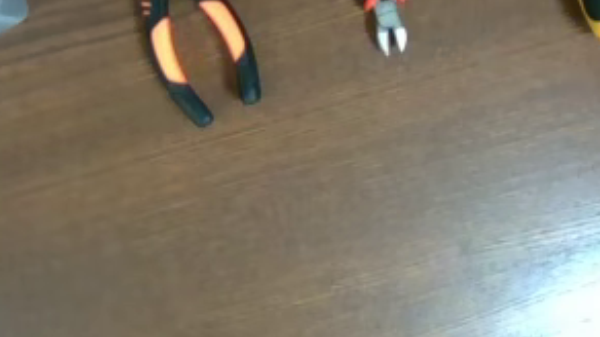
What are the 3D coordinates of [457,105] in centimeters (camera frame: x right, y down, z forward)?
(9.1, -3.6, 39.4)

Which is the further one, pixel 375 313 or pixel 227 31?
pixel 375 313

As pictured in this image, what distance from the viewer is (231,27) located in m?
0.367

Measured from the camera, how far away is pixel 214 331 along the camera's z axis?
0.401 m

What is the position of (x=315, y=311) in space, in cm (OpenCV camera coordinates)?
(0.9, 8.6, 40.2)

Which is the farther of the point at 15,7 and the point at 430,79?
the point at 430,79

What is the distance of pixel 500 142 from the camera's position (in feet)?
1.305

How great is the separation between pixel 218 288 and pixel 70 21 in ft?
0.588

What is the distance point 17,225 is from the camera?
15.32 inches

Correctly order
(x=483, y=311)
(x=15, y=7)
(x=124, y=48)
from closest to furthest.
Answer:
(x=15, y=7)
(x=124, y=48)
(x=483, y=311)

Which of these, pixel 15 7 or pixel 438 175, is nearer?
pixel 15 7

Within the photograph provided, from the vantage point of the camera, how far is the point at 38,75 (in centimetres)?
38.1

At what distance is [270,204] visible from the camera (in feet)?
1.295

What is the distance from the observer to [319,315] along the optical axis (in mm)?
402

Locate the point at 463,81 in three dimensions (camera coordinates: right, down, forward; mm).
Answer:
(94, -50, 393)

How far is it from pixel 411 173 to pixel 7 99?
9.52 inches

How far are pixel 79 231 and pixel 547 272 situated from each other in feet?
0.921

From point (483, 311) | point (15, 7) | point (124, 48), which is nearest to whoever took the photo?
point (15, 7)

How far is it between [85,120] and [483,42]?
9.29 inches

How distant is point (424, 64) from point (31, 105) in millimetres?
230

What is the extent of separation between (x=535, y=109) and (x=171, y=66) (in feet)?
0.693

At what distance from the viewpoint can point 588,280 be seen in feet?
1.338

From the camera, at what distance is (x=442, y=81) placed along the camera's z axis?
15.46 inches
